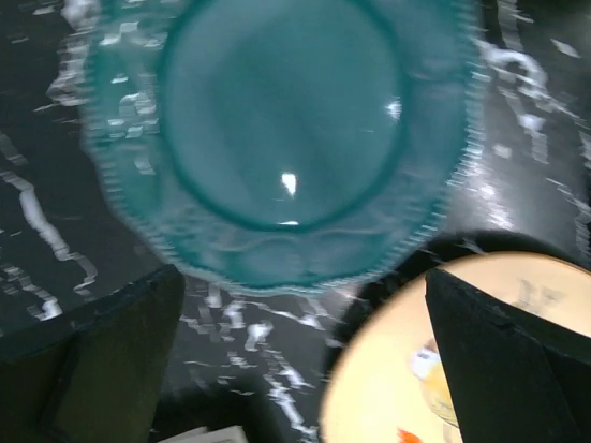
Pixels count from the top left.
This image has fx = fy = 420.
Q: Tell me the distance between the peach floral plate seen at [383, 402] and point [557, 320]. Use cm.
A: 11.4
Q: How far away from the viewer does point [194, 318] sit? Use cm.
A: 27.1
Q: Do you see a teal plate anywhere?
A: yes
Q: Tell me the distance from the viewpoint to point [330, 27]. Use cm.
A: 21.4
